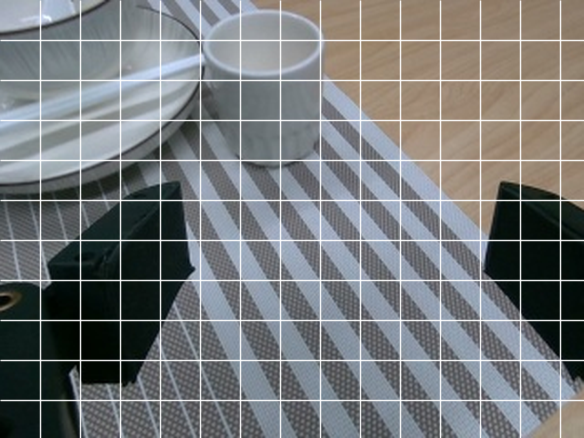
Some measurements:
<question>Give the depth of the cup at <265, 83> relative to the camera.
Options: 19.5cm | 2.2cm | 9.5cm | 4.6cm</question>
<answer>19.5cm</answer>
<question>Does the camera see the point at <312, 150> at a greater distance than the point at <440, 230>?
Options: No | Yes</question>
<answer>Yes</answer>
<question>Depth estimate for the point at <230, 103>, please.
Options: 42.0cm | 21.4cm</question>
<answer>21.4cm</answer>
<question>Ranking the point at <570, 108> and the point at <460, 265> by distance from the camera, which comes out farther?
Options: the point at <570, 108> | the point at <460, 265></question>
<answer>the point at <570, 108></answer>
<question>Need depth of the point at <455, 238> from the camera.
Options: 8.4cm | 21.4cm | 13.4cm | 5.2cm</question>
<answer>21.4cm</answer>
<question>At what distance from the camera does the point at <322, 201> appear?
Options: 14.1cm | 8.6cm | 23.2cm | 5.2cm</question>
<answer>23.2cm</answer>
